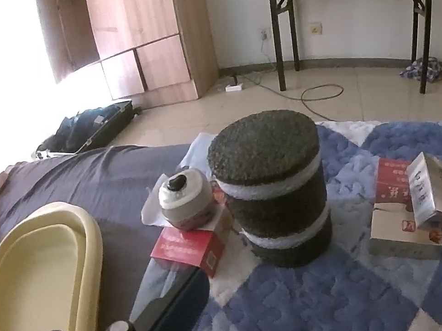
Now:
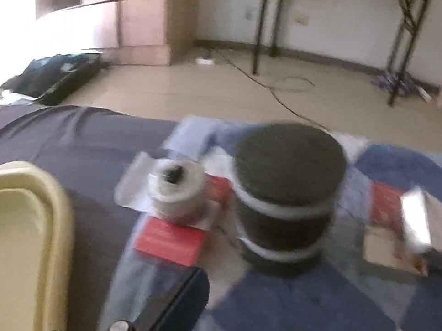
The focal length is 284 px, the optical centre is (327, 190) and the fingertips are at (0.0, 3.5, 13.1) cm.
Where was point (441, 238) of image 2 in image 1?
out of view
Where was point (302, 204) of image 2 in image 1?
[271, 182]
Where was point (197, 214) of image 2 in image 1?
[207, 218]
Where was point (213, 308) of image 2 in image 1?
[224, 305]
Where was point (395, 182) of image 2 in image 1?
[407, 157]
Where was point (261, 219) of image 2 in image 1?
[241, 206]
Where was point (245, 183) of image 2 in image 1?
[218, 172]
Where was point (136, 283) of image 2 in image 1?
[158, 289]
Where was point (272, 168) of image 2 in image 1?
[239, 153]
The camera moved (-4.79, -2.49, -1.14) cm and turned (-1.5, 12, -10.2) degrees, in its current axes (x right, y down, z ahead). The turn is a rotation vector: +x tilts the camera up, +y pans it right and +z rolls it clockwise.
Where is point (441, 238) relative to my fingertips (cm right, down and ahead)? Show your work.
In image 1: out of view, so can't triangulate
Depth: about 22.7 cm
Right of the camera: about 9.8 cm
Down from the camera: about 4.1 cm
Offset = (right, down, depth) - fingertips = (9.8, 4.1, 22.7) - (0.0, 3.5, 13.1) = (9.8, 0.6, 9.6) cm
Between the fingers? no
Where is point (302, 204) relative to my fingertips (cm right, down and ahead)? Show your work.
In image 1: (271, 182)
Lens distortion: small
Without the rotation = (271, 182) rotated by (1.5, -12, 10.2) degrees = (209, 158)
Shift in x = 209 - 302 = -93 px
Pixels from centre = 209 - 327 = -118 px
Depth = (focal length * move right - pixels from centre * move ahead) / shift = (284 * (-4.79) - (-118) * (-1.14)) / (-93) = (-1360.36 - 134.52) / (-93) = -1494.88 / (-93) = 16.1 cm
Right of the camera = (x - centre x) * depth / focal length = (302 - 327) * 16.1 / 284 = -1.4 cm
Down from the camera = (y - centre y) * depth / focal length = (204 - 190) * 16.1 / 284 = 0.8 cm
Offset = (right, down, depth) - fingertips = (-1.4, 0.8, 16.1) - (0.0, 3.5, 13.1) = (-1.4, -2.7, 3.0) cm
Between the fingers? no
